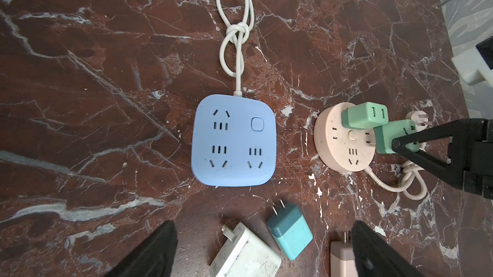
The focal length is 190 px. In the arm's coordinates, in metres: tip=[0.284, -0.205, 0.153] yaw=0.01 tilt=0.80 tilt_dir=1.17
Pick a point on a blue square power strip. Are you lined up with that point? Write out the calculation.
Blue square power strip: pixel (233, 140)
Going straight down, the gripper lands at: (216, 202)
Offset right in the picture ≈ 0.011 m
Offset up in the picture ≈ 0.065 m
Picture right, in the arm's axes = (cos(yaw), sin(yaw)) = (cos(0.01), sin(0.01)) = (1.000, 0.010)
Picture up, in the arm's axes = (-sin(yaw), cos(yaw)) = (-0.010, 1.000)
Move = offset right · picture right + offset up · picture up = 0.011 · (1.000, 0.010) + 0.065 · (-0.010, 1.000) = (0.010, 0.065) m
Target = tip + move = (0.284, -0.205) + (0.010, 0.065) = (0.294, -0.140) m
Distance to move = √(0.010² + 0.065²) = 0.066 m
Lined up (within 0.02 m)? 0.066 ≥ 0.02, so no
